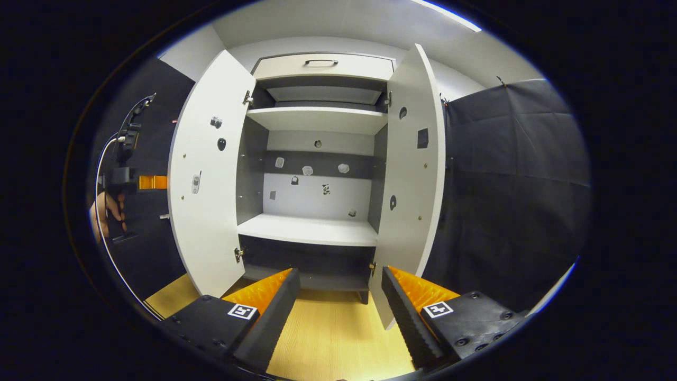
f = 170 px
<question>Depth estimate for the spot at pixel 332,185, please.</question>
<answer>0.745 meters</answer>
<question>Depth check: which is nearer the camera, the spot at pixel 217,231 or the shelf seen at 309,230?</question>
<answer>the spot at pixel 217,231</answer>
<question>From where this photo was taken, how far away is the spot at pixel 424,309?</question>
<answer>0.063 meters</answer>
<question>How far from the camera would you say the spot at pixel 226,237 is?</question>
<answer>0.433 meters</answer>
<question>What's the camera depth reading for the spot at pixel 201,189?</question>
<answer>0.328 meters</answer>
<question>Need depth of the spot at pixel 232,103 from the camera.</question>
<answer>0.355 meters</answer>
